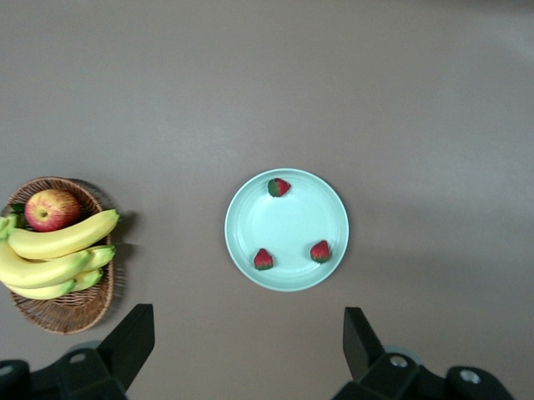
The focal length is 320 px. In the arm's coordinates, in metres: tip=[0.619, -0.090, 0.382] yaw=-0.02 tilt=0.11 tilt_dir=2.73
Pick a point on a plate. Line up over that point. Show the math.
Plate: pixel (286, 224)
Spot straight below the gripper: (286, 230)
Error right in the image ≈ 0.000 m
Error up in the image ≈ 0.009 m
Image right, in the arm's axes = (cos(yaw), sin(yaw)) = (cos(-0.02), sin(-0.02)) = (1.000, -0.020)
Image up, in the arm's axes = (-sin(yaw), cos(yaw)) = (0.020, 1.000)
Move = error right * image right + error up * image up = 0.000 * (1.000, -0.020) + 0.009 * (0.020, 1.000) = (0.000, 0.009) m
Goal = tip + move = (0.619, -0.090) + (0.000, 0.009) = (0.619, -0.081) m
Length of the move = sqrt(0.000^2 + 0.009^2) = 0.009 m
Lined up to begin with (within 0.02 m)? 0.009 < 0.02, so yes
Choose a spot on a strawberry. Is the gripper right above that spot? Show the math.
Strawberry: pixel (277, 187)
Spot straight below the gripper: (286, 230)
Error right in the image ≈ -0.012 m
Error up in the image ≈ 0.072 m
Image right, in the arm's axes = (cos(yaw), sin(yaw)) = (cos(-0.02), sin(-0.02)) = (1.000, -0.020)
Image up, in the arm's axes = (-sin(yaw), cos(yaw)) = (0.020, 1.000)
Move = error right * image right + error up * image up = -0.012 * (1.000, -0.020) + 0.072 * (0.020, 1.000) = (-0.011, 0.072) m
Goal = tip + move = (0.619, -0.090) + (-0.011, 0.072) = (0.608, -0.018) m
Length of the move = sqrt((-0.011)^2 + 0.072^2) = 0.073 m
Lined up (within 0.02 m)? 0.073 >= 0.02, so no
